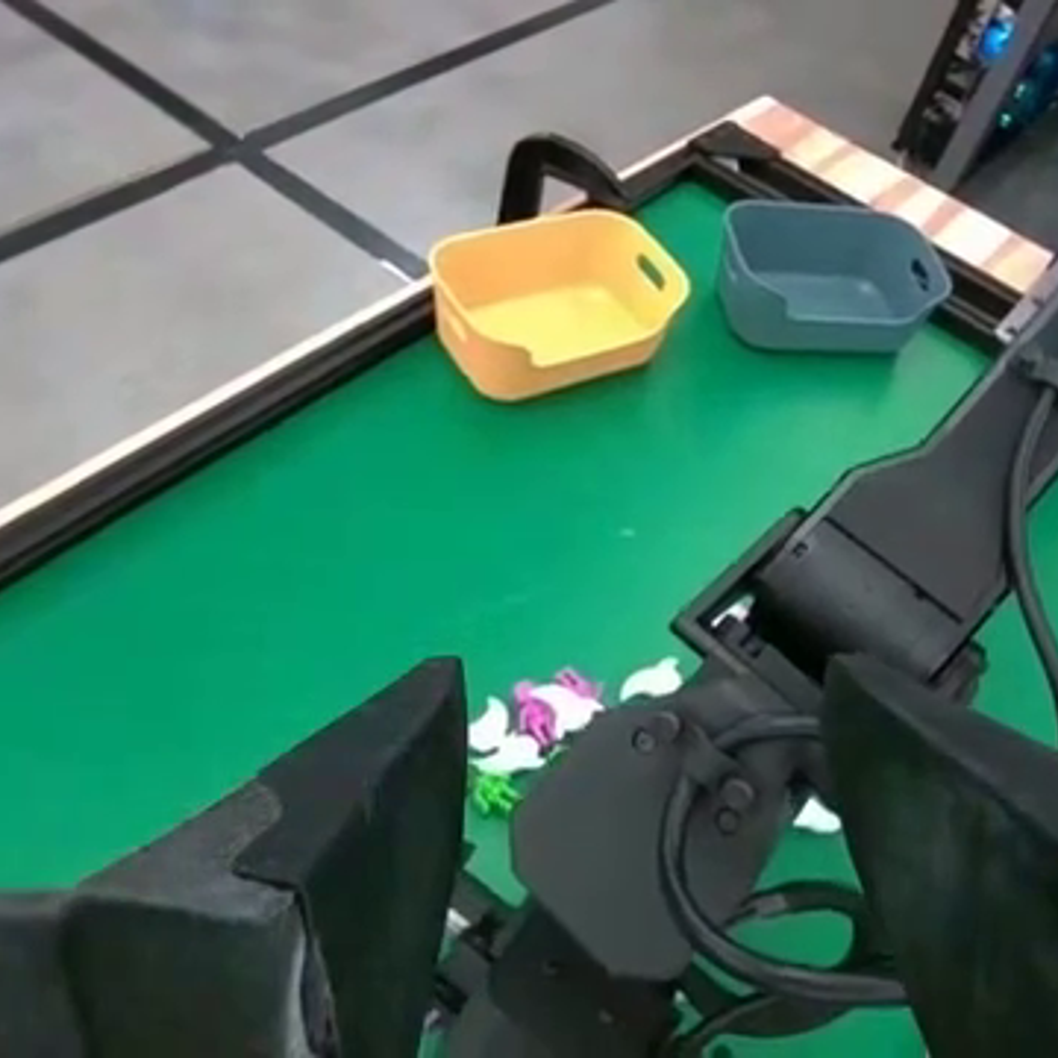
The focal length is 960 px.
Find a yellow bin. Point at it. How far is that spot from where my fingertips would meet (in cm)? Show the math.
Where the fingertips would meet: at (647, 705), depth ~ 11.0 cm
Yellow bin: at (559, 289), depth ~ 67.5 cm
Forward = object depth - fingertip depth = 67.5 - 11.0 = 56.5 cm
Right of the fingertips ~ -0.9 cm
Down from the fingertips ~ -19.5 cm
Straight-line distance = sqrt(forward**2 + right**2 + down**2) = sqrt(56.5**2 + (-0.9)**2 + (-19.5)**2) = 59.8 cm
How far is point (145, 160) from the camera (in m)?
2.239
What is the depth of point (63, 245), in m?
2.009
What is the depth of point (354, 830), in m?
0.066
